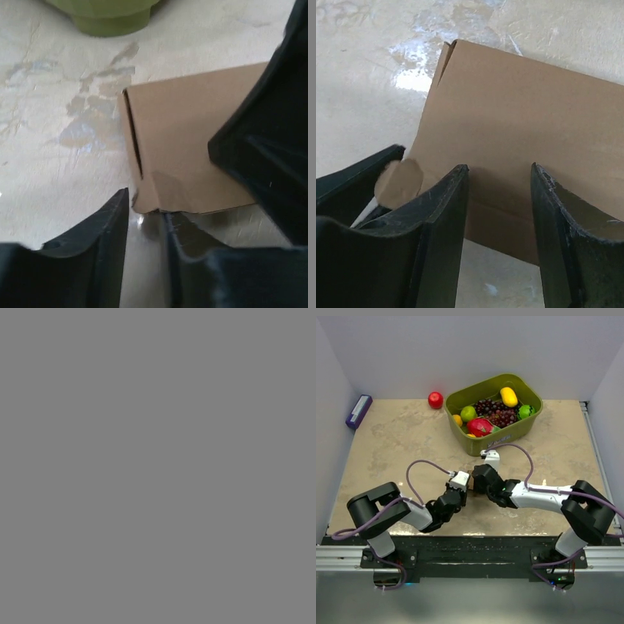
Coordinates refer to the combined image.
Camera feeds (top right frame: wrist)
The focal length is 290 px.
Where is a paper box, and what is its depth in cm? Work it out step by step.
Pixel: (546, 128)
Opposite edges: (487, 247), (556, 67)
Size in pixels = sqrt((556 - 487)**2 + (247 - 67)**2) = 193 px
Physical size ~ 10.8 cm
Depth = focal length * physical size / size in pixels = 290 * 10.8 / 193 = 16.2 cm
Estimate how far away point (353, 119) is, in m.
0.219
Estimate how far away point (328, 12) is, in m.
0.222
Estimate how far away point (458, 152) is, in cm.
16.5
